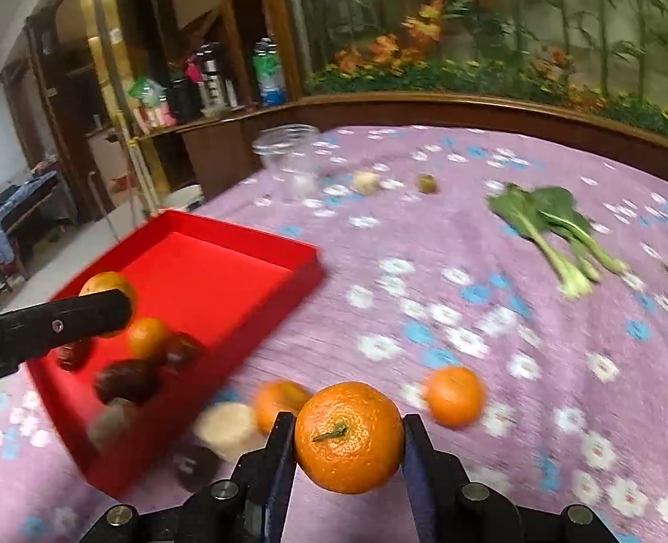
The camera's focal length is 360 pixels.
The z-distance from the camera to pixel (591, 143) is 92.5 cm.
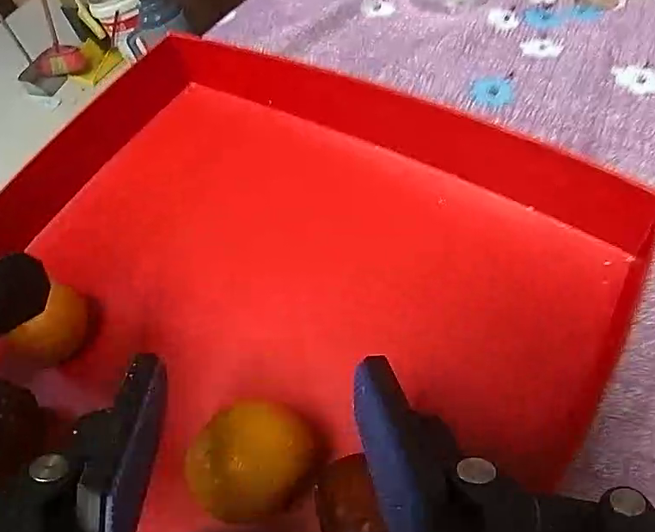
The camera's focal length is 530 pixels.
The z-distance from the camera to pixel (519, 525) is 6.7 cm.
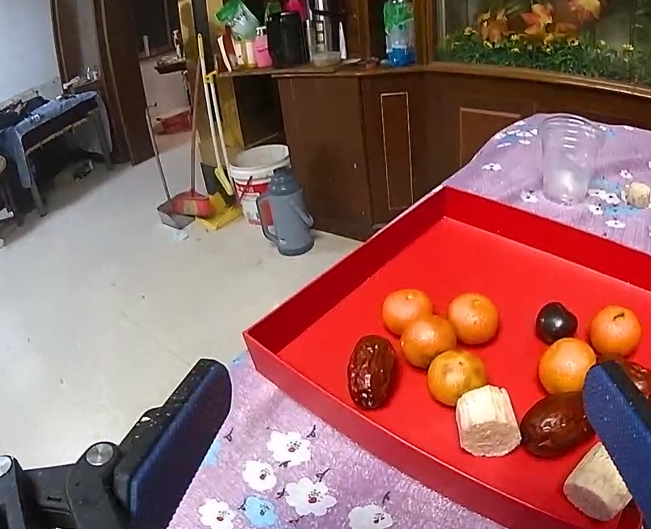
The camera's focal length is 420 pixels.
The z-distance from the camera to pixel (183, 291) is 172.5 cm.
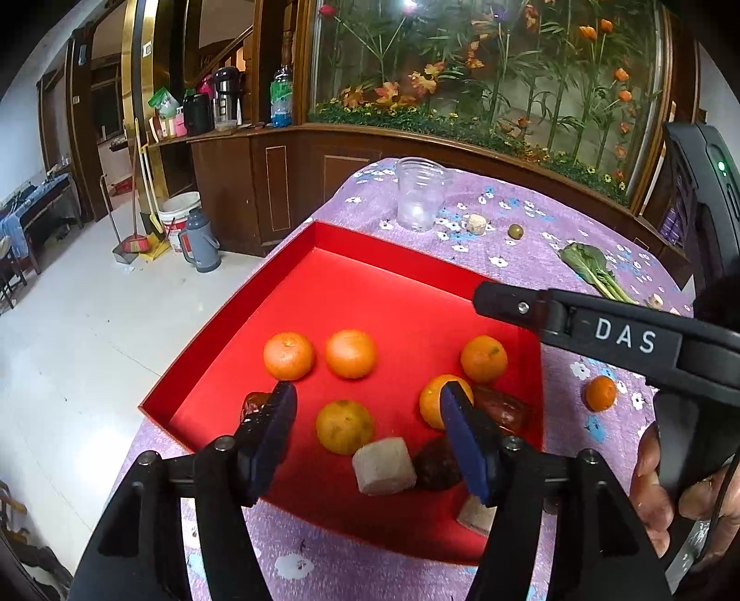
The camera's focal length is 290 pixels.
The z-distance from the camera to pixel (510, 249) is 36.8 cm.
